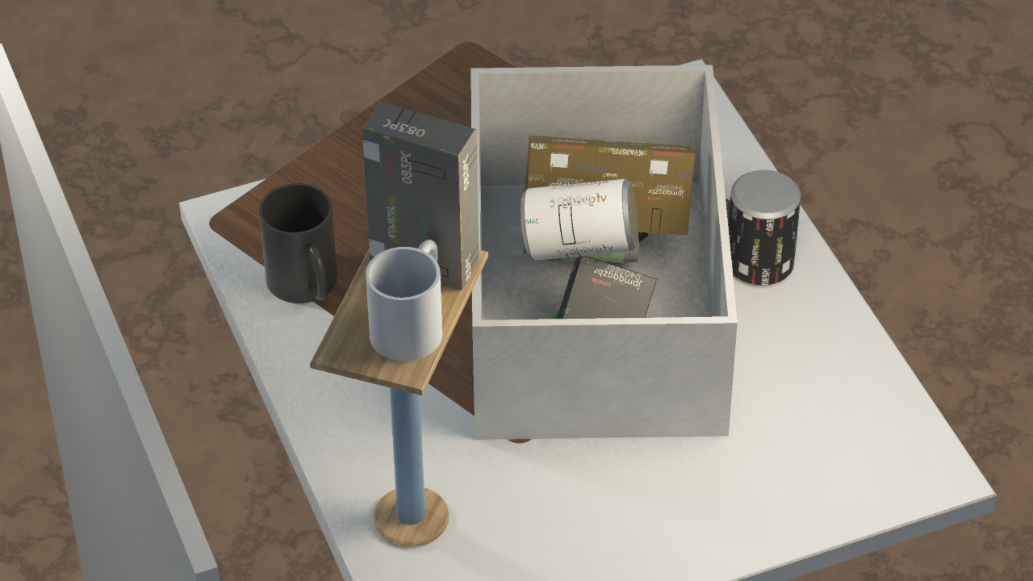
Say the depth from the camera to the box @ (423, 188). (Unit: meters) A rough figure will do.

2.5 m.

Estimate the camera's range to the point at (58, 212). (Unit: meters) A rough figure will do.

2.7 m.

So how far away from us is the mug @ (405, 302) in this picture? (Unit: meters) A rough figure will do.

2.4 m.

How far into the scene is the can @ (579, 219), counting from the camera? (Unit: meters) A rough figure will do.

2.8 m.

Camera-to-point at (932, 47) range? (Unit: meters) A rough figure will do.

4.6 m.

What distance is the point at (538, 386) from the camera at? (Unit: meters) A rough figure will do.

2.8 m.

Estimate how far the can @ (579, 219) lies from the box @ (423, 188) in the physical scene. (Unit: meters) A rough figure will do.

0.3 m.

